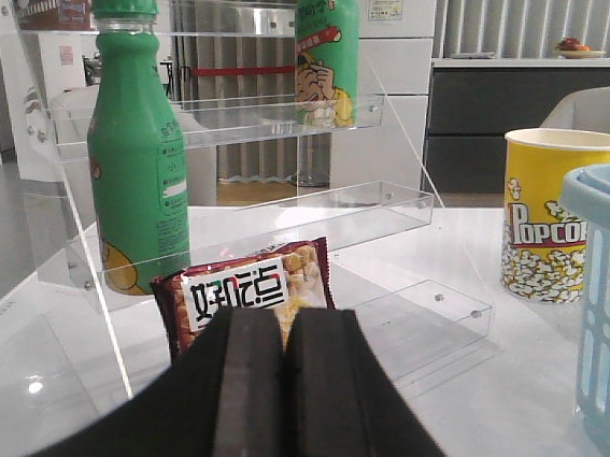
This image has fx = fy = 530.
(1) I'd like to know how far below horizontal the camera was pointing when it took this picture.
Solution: 19 degrees
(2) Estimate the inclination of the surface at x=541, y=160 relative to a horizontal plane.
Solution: 81 degrees
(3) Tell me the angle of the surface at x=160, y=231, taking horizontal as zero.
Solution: 89 degrees
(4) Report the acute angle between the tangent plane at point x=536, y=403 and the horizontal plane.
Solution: 0 degrees
